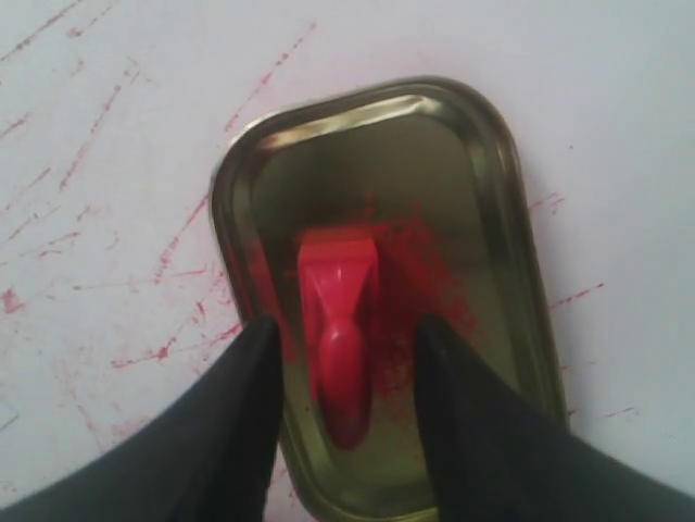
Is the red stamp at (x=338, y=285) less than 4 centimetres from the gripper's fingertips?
yes

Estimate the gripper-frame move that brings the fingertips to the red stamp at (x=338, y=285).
left: 0.3 centimetres / up: 2.3 centimetres / forward: 0.5 centimetres

